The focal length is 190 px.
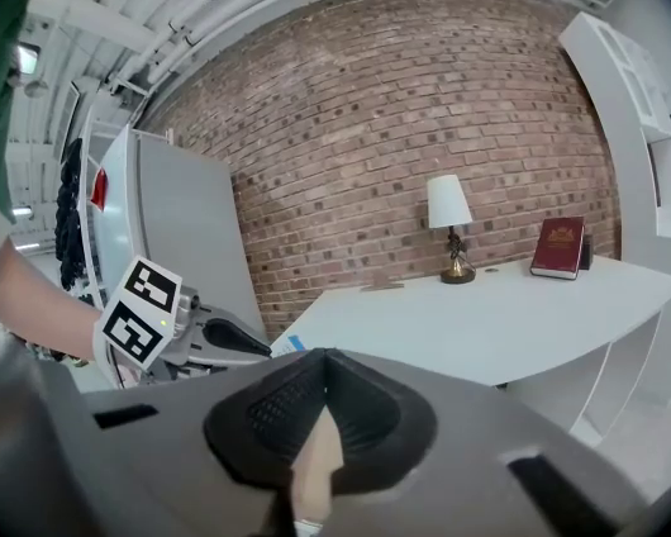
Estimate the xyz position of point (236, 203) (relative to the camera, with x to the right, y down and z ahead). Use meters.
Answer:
(-0.563, -0.366, 0.963)

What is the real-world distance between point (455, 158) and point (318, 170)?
0.61 m

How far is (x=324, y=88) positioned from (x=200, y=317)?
1.08m

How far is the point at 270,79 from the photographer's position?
0.75m

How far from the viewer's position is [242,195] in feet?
3.10

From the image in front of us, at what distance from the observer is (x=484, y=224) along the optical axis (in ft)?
2.29

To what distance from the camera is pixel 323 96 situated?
0.72 m

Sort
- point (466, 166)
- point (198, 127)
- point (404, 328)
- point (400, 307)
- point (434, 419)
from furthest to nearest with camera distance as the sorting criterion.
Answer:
1. point (198, 127)
2. point (466, 166)
3. point (400, 307)
4. point (404, 328)
5. point (434, 419)

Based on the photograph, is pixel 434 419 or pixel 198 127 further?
pixel 198 127

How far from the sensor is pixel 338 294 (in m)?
0.84

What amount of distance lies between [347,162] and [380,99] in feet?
1.13

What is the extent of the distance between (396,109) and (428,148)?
0.756ft

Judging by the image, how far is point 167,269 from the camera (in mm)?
518

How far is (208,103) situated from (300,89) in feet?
2.39

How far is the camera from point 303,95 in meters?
0.74

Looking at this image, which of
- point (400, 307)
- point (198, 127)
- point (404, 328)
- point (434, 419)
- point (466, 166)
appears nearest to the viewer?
point (434, 419)

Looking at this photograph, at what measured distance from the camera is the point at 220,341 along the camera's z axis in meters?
0.22

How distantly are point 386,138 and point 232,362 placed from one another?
3.007ft

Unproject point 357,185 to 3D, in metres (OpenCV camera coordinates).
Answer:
(0.100, -0.364, 0.793)

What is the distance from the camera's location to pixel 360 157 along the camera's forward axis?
2.496 feet

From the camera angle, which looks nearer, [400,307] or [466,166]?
[400,307]

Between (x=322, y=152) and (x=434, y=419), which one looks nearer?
(x=434, y=419)

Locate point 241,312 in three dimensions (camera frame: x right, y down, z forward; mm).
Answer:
(-450, 215, 850)
